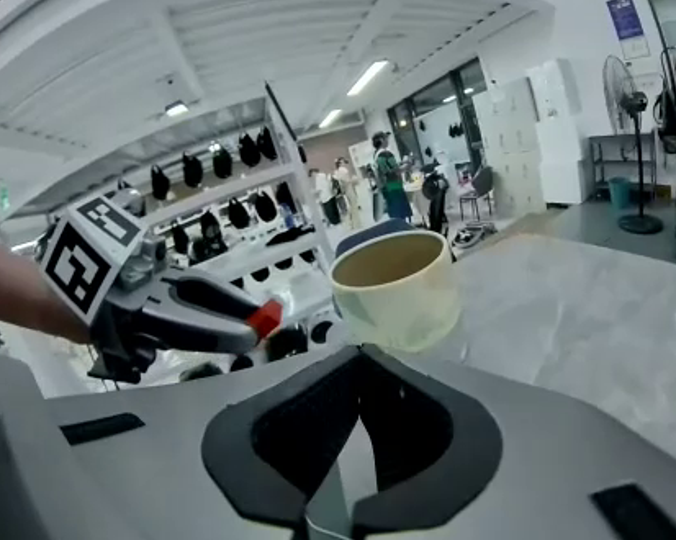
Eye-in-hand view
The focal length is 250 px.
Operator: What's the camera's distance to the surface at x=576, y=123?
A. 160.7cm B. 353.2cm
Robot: A
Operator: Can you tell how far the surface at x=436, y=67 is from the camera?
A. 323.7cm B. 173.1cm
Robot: A
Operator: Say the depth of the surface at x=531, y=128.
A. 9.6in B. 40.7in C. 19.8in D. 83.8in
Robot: D
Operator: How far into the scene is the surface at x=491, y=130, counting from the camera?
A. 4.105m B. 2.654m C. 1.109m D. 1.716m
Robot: B
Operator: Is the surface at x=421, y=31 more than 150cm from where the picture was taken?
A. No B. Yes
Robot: B
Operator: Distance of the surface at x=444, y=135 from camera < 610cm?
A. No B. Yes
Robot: B
